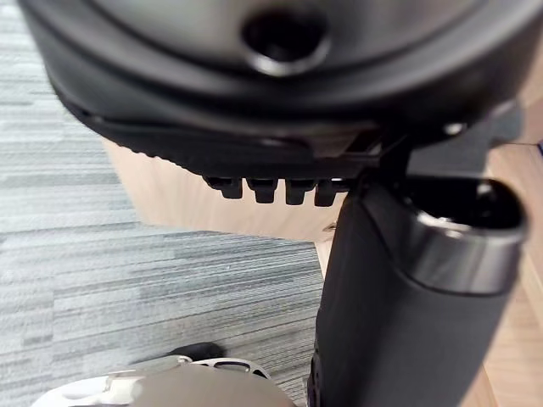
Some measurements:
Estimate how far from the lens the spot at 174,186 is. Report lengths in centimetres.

Estimated at 38.2 cm.

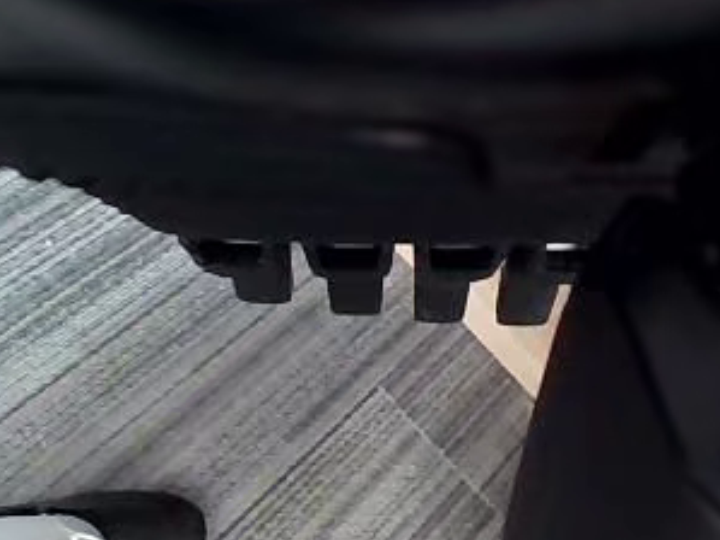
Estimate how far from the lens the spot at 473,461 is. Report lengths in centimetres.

Estimated at 66.0 cm.

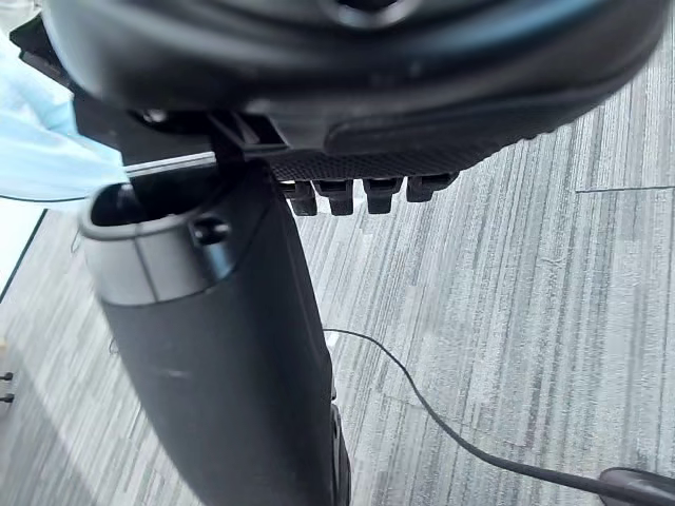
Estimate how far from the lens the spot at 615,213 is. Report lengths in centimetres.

Estimated at 57.6 cm.

